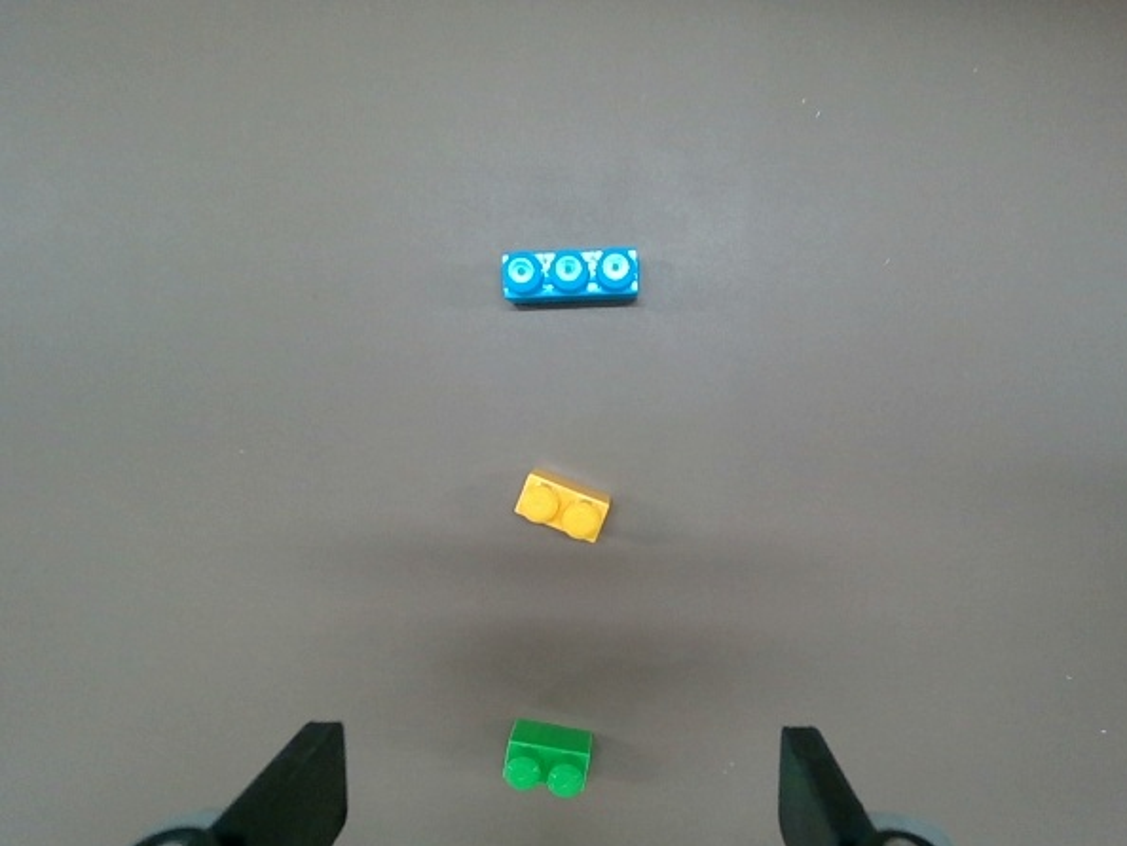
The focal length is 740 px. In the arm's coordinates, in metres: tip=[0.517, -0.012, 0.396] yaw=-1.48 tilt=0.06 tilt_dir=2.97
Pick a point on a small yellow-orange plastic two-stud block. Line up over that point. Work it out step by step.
Small yellow-orange plastic two-stud block: pixel (554, 501)
Where the gripper would land: (608, 467)
Gap right in the picture: about -0.037 m
Gap up in the picture: about -0.017 m
Picture right, in the arm's axes = (cos(yaw), sin(yaw)) = (cos(-1.48), sin(-1.48)) = (0.091, -0.996)
Picture up, in the arm's axes = (-sin(yaw), cos(yaw)) = (0.996, 0.091)
Move = gap right * picture right + gap up * picture up = -0.037 * (0.091, -0.996) + (-0.017) * (0.996, 0.091) = (-0.020, 0.035) m
Goal = tip + move = (0.517, -0.012) + (-0.020, 0.035) = (0.497, 0.023) m
Length of the move = sqrt((-0.020)^2 + 0.035^2) = 0.040 m
Lined up to begin with (within 0.02 m)? 0.040 >= 0.02, so no
